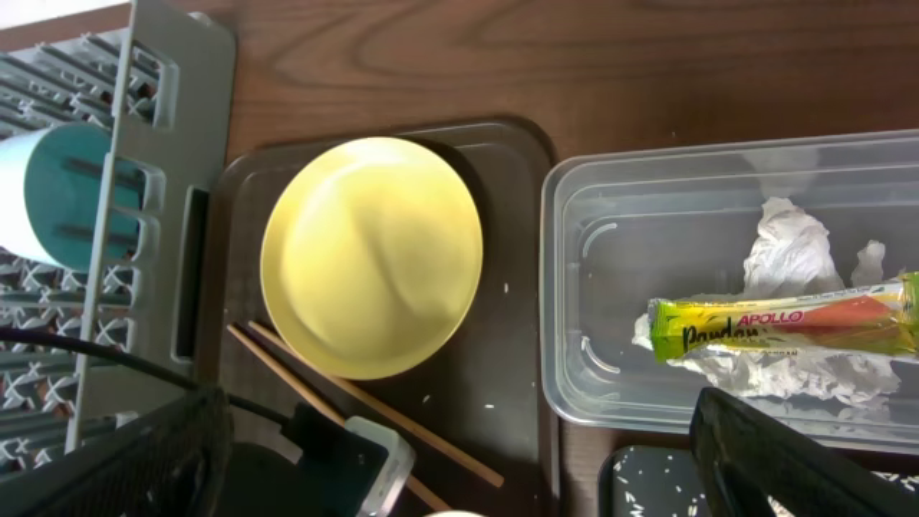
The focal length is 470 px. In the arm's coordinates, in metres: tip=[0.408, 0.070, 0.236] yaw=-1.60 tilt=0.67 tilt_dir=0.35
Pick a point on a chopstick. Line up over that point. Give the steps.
Chopstick: at (279, 368)
Where the gripper would land: (555, 371)
Error right in the picture ≈ -0.223 m
Error up in the picture ≈ -0.004 m
Picture right, in the arm's axes = (cos(yaw), sin(yaw)) = (cos(-1.60), sin(-1.60)) = (-0.029, -1.000)
Picture up, in the arm's axes = (-sin(yaw), cos(yaw)) = (1.000, -0.029)
Move = error right * picture right + error up * picture up = -0.223 * (-0.029, -1.000) + (-0.004) * (1.000, -0.029) = (0.002, 0.223) m
Goal = tip + move = (0.408, 0.070) + (0.002, 0.223) = (0.410, 0.293) m
Distance to move = sqrt(0.002^2 + 0.223^2) = 0.223 m
Lined up already (within 0.02 m)? 0.223 >= 0.02, so no
